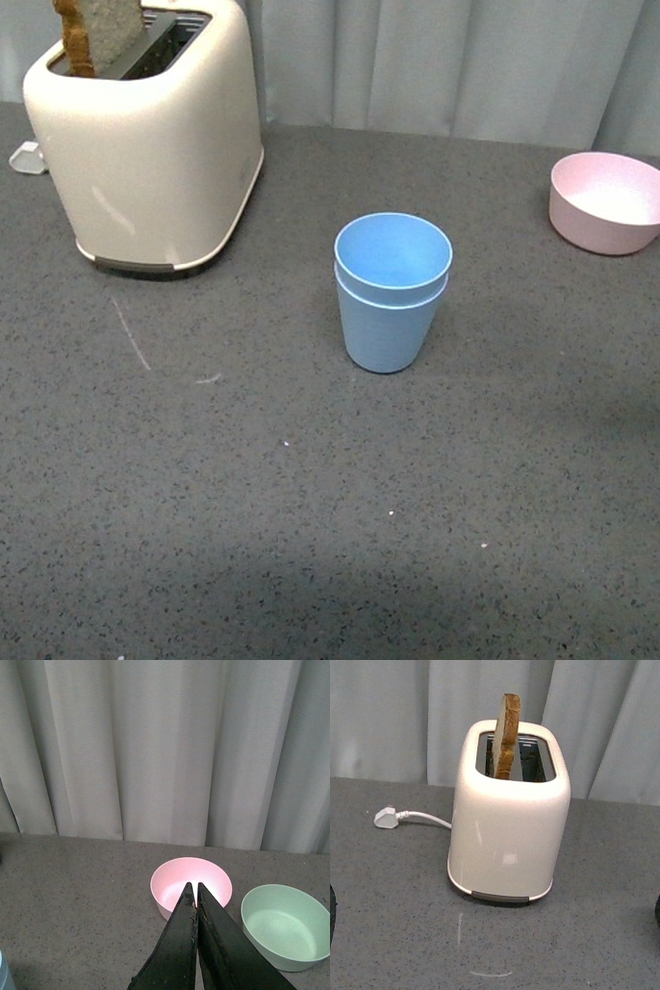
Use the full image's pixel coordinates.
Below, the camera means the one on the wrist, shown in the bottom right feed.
Prompt: Estimate the distance between the camera and pixel x=462, y=834. Reply in plain English.
Response: From the lens, pixel x=462, y=834 is about 44.0 centimetres away.

Prompt: Estimate the distance between the camera and pixel x=656, y=865. Reply in plain English.
Response: From the lens, pixel x=656, y=865 is about 59.7 centimetres away.

Prompt: Estimate the distance between the camera and the loose white plug near x=388, y=818. Reply in plain English.
Response: From the lens, the loose white plug near x=388, y=818 is about 59.2 centimetres away.

